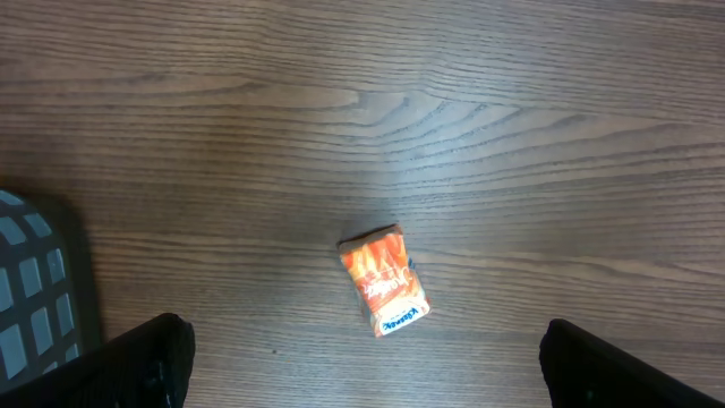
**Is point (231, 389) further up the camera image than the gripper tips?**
no

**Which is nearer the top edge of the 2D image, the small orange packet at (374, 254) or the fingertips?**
the small orange packet at (374, 254)

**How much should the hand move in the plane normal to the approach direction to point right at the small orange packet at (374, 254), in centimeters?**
0.8 centimeters to the right / 8.2 centimeters down

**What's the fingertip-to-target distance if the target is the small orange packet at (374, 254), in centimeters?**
18.0 centimeters

